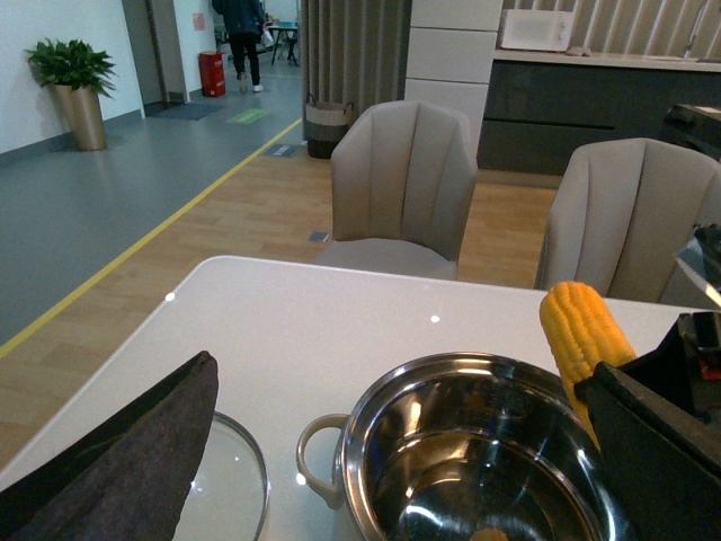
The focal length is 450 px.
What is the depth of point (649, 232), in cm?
107.5
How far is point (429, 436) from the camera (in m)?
0.422
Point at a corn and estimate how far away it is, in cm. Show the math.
Position in the image: (584, 335)
Endpoints: (561, 374), (624, 337)
Span in the image = √((624 - 561)² + (374 - 337)²) = 73 px
Physical span ≈ 4.5 cm
Depth = focal length · physical span / span in the image = 450 · 4.5 / 73 = 27.7 cm
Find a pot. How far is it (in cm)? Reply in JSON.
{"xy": [464, 445], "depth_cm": 43.2}
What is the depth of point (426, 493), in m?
0.413
